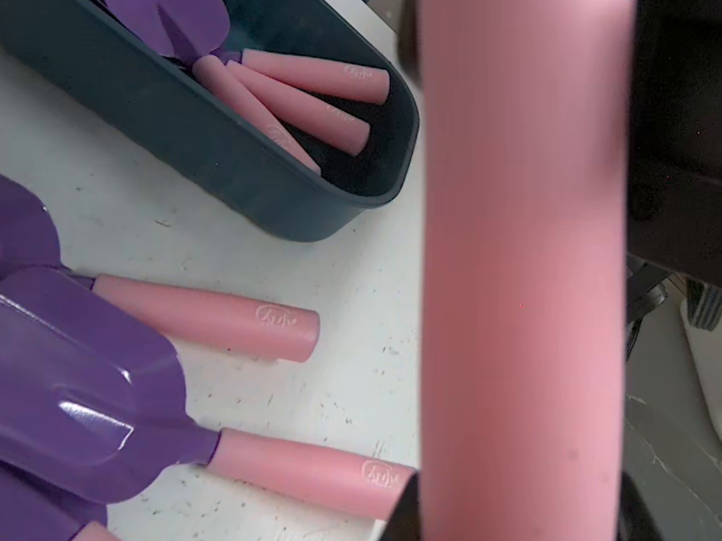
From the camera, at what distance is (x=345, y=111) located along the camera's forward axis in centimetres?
44.3

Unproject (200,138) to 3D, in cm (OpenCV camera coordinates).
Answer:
(-8.1, -6.9, 33.4)

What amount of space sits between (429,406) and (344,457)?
259 millimetres

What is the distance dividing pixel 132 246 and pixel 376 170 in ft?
0.510

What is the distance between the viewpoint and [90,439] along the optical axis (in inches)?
10.50

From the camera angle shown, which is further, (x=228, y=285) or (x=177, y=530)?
(x=228, y=285)

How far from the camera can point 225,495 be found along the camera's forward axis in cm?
30.0

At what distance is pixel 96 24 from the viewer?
0.968ft

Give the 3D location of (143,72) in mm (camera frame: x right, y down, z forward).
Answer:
(-103, -94, 311)

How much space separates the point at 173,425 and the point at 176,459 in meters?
0.013

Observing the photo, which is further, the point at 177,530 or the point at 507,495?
the point at 177,530

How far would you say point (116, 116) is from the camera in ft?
1.124

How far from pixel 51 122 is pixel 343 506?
0.763 feet

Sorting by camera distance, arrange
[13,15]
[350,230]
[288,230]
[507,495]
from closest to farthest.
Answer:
[507,495]
[13,15]
[288,230]
[350,230]

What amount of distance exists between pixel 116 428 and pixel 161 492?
3.3cm

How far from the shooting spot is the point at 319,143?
0.429m

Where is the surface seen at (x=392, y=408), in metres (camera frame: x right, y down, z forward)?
(0.024, 0.078, 0.378)

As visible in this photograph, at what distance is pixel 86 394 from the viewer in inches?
10.75

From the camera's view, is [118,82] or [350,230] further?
[350,230]

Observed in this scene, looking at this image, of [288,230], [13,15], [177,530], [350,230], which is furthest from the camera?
[350,230]

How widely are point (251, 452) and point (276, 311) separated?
2.44 inches

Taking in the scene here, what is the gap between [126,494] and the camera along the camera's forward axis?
0.884ft

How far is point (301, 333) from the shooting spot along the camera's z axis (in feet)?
1.060
